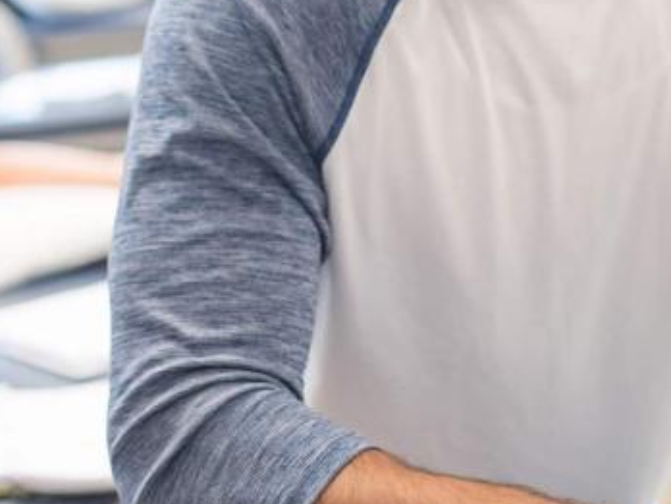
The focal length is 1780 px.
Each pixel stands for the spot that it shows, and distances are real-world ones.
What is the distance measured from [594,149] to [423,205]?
11cm

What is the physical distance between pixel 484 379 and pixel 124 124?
2350 millimetres

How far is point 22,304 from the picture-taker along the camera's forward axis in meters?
2.30

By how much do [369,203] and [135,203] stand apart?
0.14 m

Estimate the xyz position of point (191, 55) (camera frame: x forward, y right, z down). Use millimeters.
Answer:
(945, -77, -105)

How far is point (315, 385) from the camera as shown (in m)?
1.11

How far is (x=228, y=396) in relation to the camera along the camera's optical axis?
35.3 inches

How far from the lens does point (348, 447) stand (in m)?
0.90

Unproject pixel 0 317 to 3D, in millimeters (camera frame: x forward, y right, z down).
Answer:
(2034, -384, 75)

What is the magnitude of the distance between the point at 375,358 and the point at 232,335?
6.7 inches

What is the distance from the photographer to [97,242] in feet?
8.65

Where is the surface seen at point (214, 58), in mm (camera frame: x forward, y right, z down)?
(944, -64, -103)

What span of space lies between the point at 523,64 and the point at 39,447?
2.39 feet

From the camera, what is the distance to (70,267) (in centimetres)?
262

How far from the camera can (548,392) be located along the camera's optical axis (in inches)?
42.9

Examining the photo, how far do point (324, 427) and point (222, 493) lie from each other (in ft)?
0.20

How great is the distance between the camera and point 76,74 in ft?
13.0

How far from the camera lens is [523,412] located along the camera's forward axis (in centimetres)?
109
